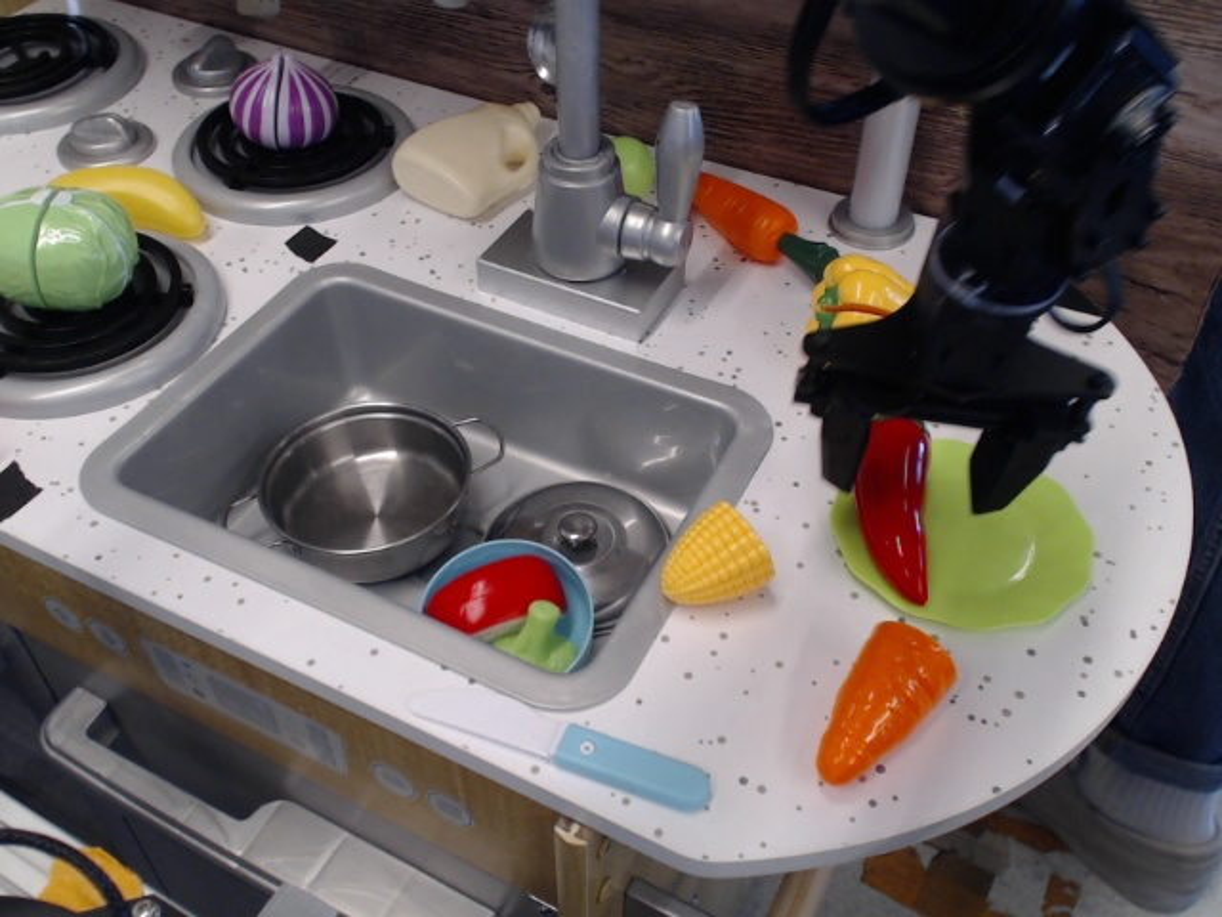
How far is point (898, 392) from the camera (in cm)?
40.0
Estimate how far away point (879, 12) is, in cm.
22.6
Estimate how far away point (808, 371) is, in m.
0.399
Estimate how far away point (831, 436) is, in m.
0.404
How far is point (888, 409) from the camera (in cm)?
40.3
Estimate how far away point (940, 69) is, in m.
0.235
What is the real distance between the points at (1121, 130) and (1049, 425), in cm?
12.9
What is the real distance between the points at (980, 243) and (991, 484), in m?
0.109
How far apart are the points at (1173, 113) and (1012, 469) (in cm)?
14.3
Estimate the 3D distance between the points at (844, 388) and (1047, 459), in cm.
7.3
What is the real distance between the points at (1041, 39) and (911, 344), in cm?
16.8
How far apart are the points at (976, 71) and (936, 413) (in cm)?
18.2
